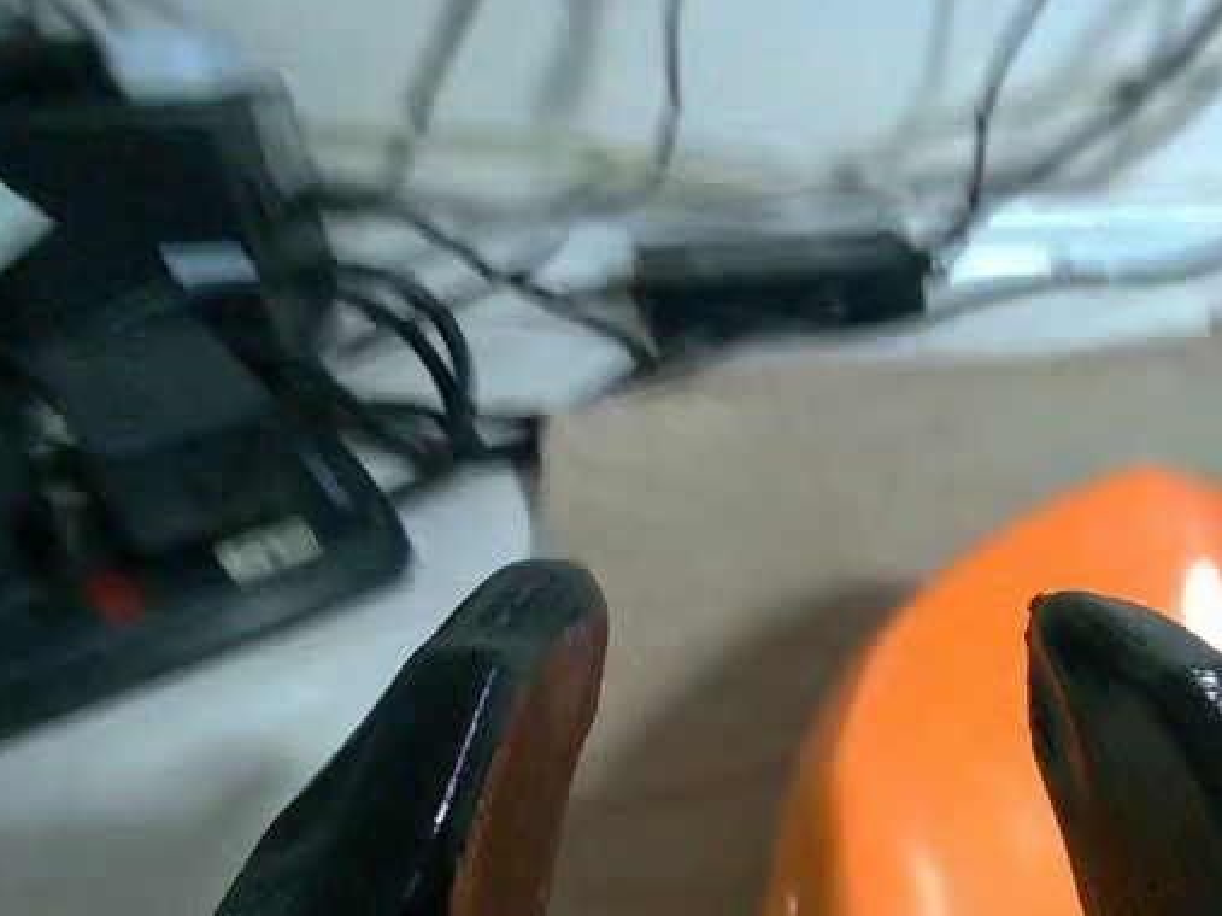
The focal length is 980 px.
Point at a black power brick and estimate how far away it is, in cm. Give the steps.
Location: (705, 295)
Endpoints: (636, 304), (929, 262)
Size in pixels = √((929 - 636)² + (304 - 262)²) = 296 px
Real size ≈ 13.7 cm
Depth = focal length · real size / size in pixels = 980 · 13.7 / 296 = 45.4 cm
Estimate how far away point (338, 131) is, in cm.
43.8
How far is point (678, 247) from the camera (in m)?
0.461
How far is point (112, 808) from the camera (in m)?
0.227
